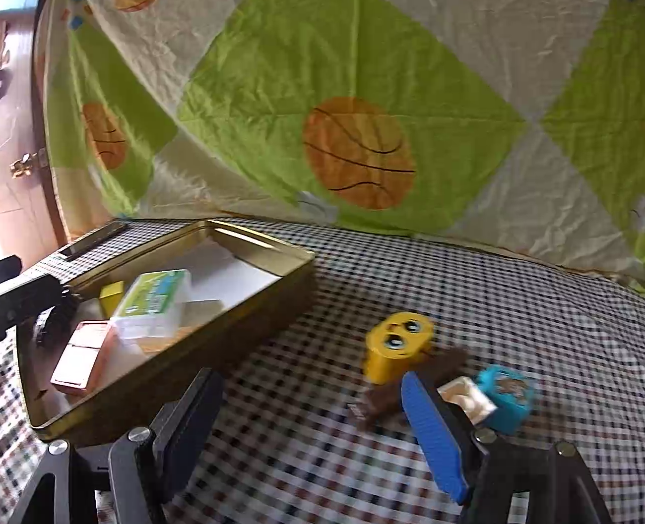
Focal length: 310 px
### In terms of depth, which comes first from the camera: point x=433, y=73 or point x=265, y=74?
Point x=433, y=73

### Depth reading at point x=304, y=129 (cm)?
Approx. 39.4 centimeters

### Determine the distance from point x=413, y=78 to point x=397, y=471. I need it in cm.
Approx. 40.9 centimeters

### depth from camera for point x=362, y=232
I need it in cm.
Approx. 47.8 centimeters

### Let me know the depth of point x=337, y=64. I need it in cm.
Approx. 34.0 centimeters

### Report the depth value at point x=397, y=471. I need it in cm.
Approx. 14.8 centimeters

